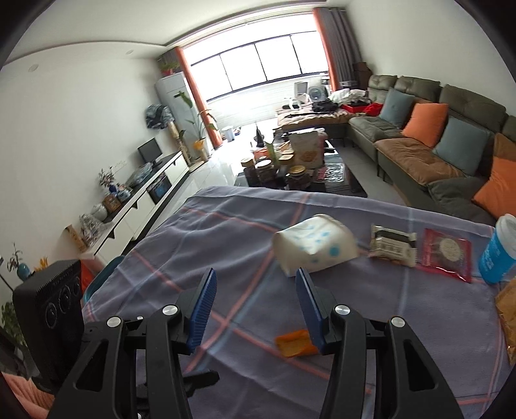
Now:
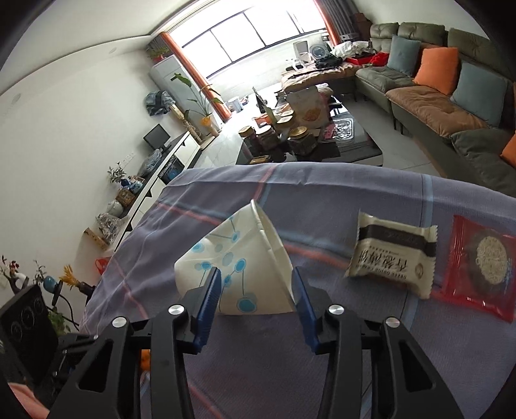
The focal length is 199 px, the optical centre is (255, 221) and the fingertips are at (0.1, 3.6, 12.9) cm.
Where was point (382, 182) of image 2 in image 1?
[383, 210]
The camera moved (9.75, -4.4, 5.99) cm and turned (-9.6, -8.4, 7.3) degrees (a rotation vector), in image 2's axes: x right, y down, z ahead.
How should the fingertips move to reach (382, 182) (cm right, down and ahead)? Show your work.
In image 1: (383, 210)
Lens distortion: too large to triangulate
Depth by eye ~ 13.4 cm
Right of the camera ~ 10.2 cm
Down from the camera ~ -3.1 cm
Offset = (right, down, depth) - fingertips = (10.2, -3.1, 13.4) - (0.1, 3.6, 12.9) = (10.1, -6.7, 0.5) cm
If I closed now, would that point be between the fingertips? no
